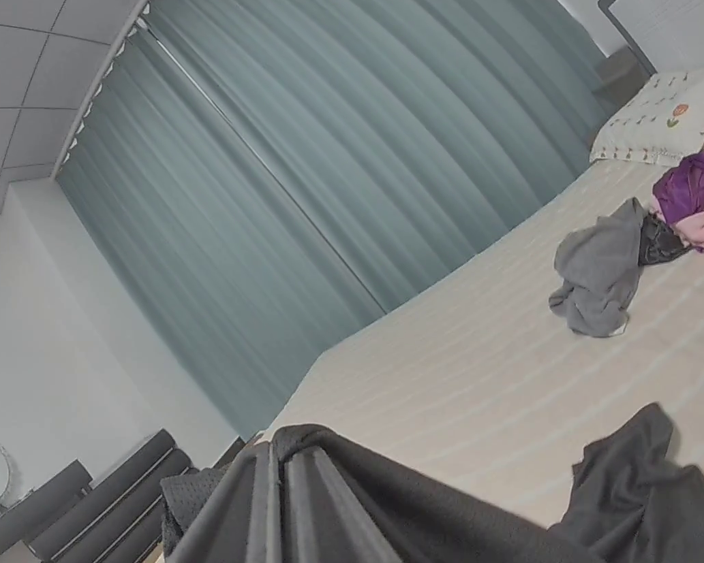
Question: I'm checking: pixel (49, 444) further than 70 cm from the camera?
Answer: Yep

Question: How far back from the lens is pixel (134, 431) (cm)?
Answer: 225 cm

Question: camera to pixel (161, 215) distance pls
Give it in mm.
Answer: 2175 mm

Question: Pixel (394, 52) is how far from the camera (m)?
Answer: 1.56 m

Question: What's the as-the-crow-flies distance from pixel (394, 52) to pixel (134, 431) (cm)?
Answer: 305 cm

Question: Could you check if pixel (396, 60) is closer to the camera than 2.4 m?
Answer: Yep

